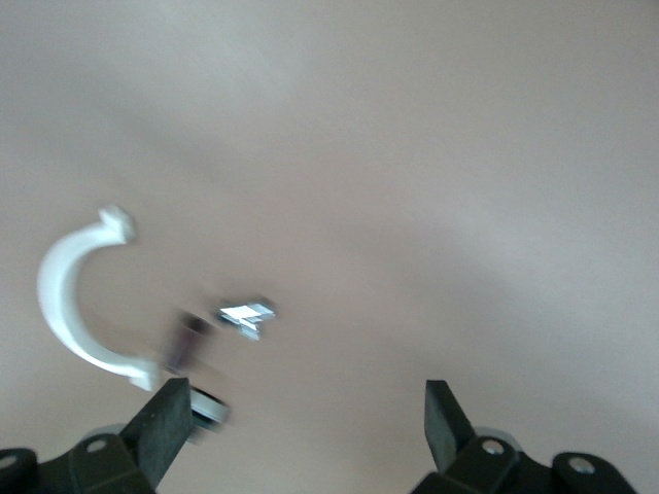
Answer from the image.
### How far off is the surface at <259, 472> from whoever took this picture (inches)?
19.6 inches

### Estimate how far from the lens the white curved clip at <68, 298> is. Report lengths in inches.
17.3 inches

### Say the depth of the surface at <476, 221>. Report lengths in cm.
41.8 centimeters

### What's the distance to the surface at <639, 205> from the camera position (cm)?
41.1 centimeters

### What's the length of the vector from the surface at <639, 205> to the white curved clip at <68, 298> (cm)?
62.2 centimeters

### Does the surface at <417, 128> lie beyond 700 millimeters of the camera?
No

